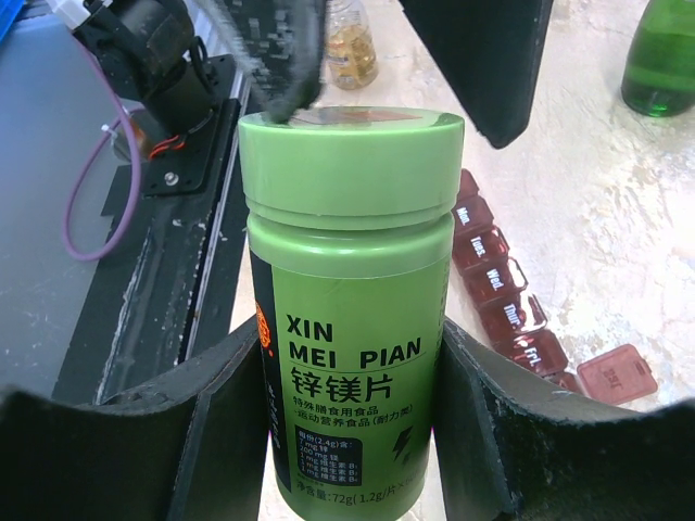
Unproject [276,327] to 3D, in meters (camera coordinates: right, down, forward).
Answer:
(-0.018, 0.013, 0.096)

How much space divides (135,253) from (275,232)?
37.6cm

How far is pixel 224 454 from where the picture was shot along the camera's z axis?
0.09 meters

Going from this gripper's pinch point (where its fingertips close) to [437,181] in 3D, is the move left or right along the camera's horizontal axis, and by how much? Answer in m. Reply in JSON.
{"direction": "right", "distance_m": 0.017}

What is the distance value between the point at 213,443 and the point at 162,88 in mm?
416

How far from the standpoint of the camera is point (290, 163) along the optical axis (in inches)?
3.02

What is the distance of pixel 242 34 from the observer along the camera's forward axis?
80 millimetres

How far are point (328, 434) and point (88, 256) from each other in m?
0.40

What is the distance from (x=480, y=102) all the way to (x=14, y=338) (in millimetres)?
457

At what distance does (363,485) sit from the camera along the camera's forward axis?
111 mm

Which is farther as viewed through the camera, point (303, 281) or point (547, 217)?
point (547, 217)

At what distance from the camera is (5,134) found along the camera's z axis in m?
0.55

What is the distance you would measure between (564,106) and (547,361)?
0.787 ft

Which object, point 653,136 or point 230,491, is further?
point 653,136

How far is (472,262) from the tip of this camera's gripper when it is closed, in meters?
0.18

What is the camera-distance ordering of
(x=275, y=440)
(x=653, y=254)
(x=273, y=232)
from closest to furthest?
1. (x=273, y=232)
2. (x=275, y=440)
3. (x=653, y=254)

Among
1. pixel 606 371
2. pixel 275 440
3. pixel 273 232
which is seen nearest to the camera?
pixel 273 232

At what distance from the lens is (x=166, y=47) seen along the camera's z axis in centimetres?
36.8

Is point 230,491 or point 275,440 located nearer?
point 230,491

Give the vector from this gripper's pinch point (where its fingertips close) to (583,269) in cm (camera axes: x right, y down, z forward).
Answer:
(16.7, -1.6, 16.0)

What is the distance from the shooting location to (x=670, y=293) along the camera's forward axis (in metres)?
0.29

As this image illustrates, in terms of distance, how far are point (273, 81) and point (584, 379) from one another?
0.26 m

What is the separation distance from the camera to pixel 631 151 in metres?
0.34

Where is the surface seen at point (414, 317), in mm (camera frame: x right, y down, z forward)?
(13, 11, 94)

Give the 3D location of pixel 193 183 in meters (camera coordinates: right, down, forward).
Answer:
(-0.162, -0.083, 0.425)

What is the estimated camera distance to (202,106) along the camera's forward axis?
447 millimetres

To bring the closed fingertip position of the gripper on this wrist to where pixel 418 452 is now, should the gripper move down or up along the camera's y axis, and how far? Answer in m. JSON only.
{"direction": "down", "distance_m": 0.033}
